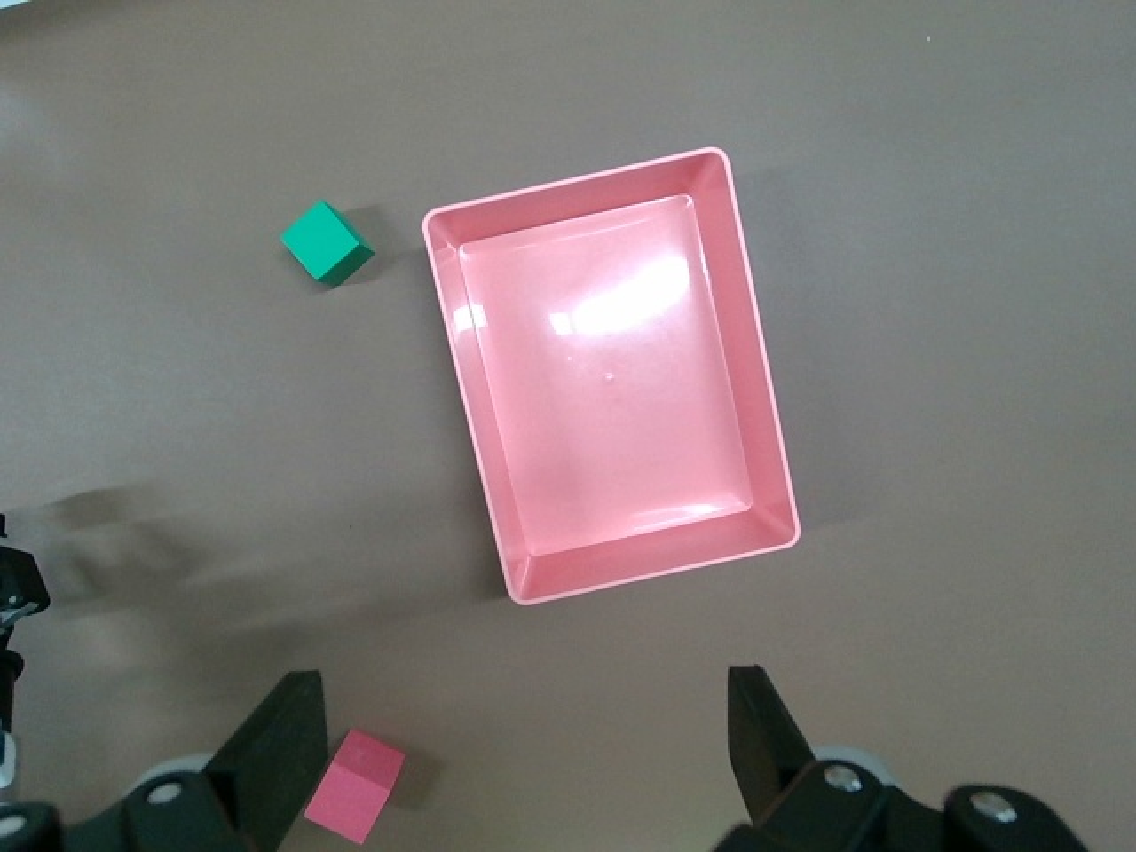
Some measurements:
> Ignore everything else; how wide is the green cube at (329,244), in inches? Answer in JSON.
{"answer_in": 2.5}
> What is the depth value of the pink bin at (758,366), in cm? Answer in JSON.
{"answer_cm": 54.5}
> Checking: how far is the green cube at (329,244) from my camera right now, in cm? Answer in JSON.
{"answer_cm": 57.6}
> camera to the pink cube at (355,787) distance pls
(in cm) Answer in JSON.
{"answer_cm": 60.5}
